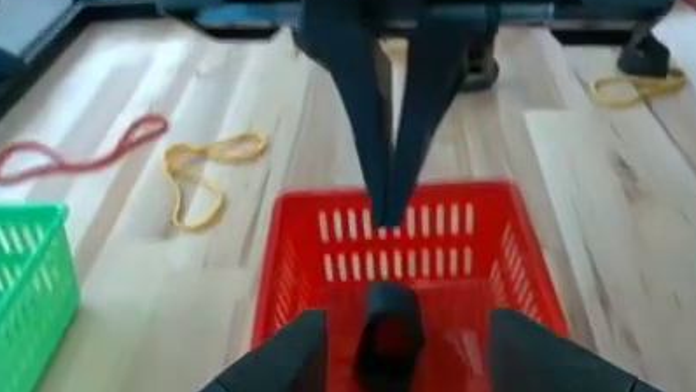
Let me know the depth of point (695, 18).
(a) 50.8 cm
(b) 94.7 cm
(a)
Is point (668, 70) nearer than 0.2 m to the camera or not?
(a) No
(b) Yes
(a)
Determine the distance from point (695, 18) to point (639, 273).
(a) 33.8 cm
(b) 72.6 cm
(a)
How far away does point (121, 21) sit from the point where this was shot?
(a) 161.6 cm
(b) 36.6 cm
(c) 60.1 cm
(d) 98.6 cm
(c)
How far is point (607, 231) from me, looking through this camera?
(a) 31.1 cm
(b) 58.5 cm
(a)
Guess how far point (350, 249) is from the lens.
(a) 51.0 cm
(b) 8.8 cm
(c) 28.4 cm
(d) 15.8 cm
(c)
